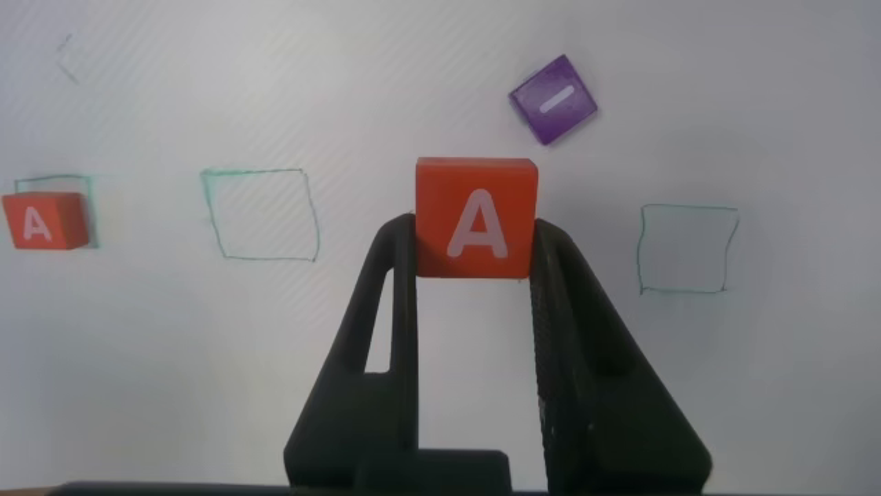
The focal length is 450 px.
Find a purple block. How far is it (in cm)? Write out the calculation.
Position in the image: (552, 98)
Endpoints: (526, 119), (582, 81)
Span in the image = sqrt((582 - 526)**2 + (119 - 81)**2) = 68 px
Physical span ~ 3.0 cm
Distance from the camera = focal length * physical span / span in the image = 450 * 3.0 / 68 = 19.9 cm
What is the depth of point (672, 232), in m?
0.24
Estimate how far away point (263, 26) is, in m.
0.22
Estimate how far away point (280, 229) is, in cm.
24.5
